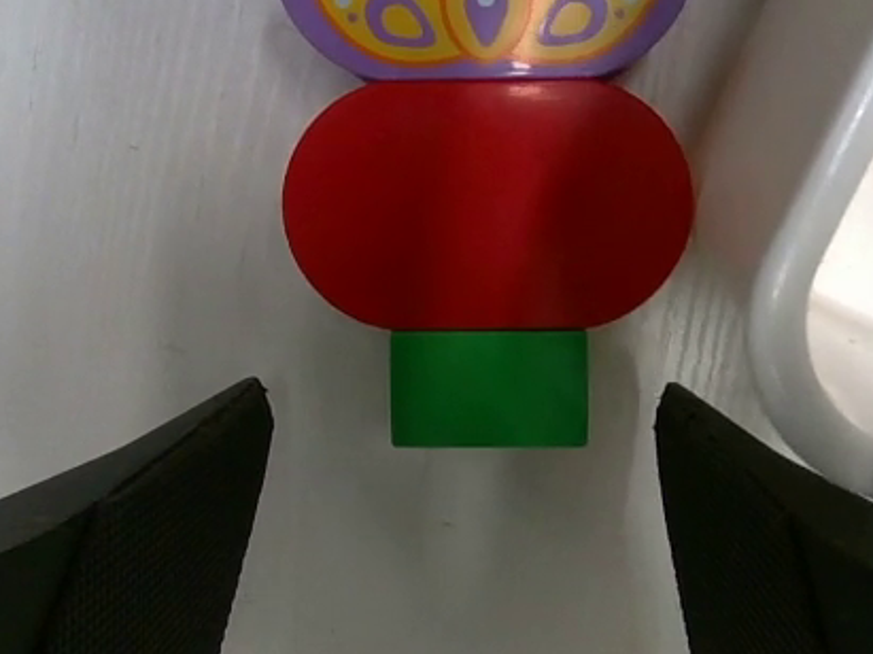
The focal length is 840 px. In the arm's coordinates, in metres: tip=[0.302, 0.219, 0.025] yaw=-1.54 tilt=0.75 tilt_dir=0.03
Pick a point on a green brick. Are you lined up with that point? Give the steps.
Green brick: at (504, 391)
Spot straight below the gripper: (458, 402)
Error right in the image ~ 0.008 m
Error up in the image ~ 0.006 m
Image right, in the arm's axes = (cos(yaw), sin(yaw)) = (cos(-1.54), sin(-1.54)) = (0.031, -1.000)
Image up, in the arm's axes = (-sin(yaw), cos(yaw)) = (1.000, 0.031)
Move = error right * image right + error up * image up = 0.008 * (0.031, -1.000) + 0.006 * (1.000, 0.031) = (0.006, -0.008) m
New position = tip + move = (0.302, 0.219) + (0.006, -0.008) = (0.308, 0.211) m
Distance to move = sqrt(0.006**2 + (-0.008)**2) = 0.010 m
Lined up (within 0.02 m)? 0.010 < 0.02, so yes
